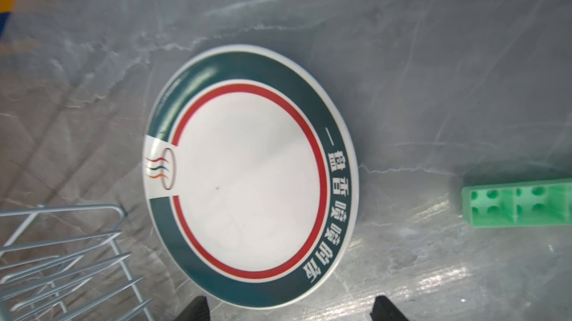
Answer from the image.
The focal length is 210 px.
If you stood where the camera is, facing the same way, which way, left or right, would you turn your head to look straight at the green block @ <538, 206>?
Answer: Right
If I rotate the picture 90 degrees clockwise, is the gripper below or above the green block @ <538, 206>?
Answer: Above
